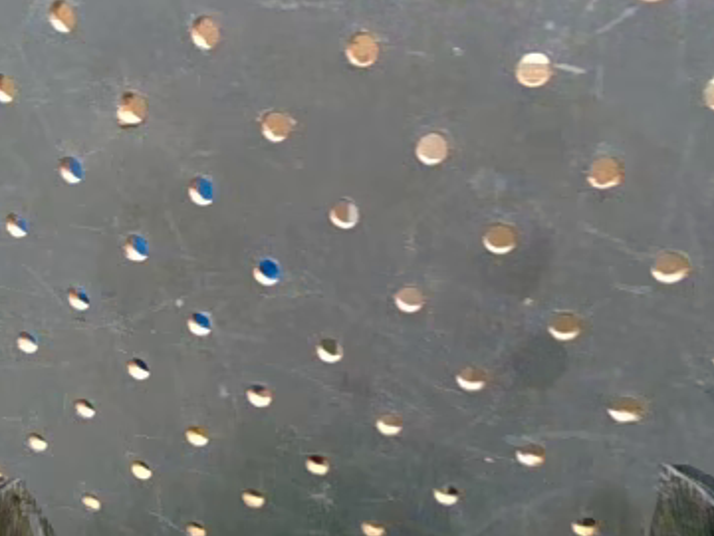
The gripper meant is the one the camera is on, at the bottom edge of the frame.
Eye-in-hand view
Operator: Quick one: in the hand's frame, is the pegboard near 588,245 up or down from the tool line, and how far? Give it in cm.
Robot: Up by 3.0 cm.
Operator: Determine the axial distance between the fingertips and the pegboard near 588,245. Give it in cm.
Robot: 3.5 cm.
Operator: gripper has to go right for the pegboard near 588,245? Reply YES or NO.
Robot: YES.
